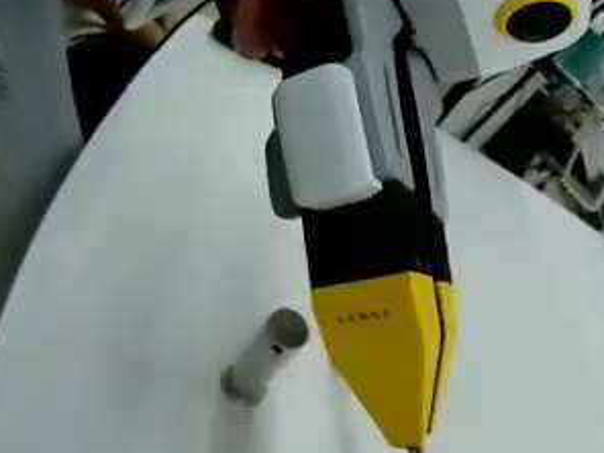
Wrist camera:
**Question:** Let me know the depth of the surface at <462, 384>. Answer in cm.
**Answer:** 28.7

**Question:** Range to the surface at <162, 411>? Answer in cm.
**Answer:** 19.1

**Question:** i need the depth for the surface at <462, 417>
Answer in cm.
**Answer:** 26.6

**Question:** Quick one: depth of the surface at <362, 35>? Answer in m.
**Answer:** 0.097

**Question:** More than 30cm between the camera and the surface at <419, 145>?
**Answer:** No.

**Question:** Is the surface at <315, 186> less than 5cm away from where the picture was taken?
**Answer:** No.

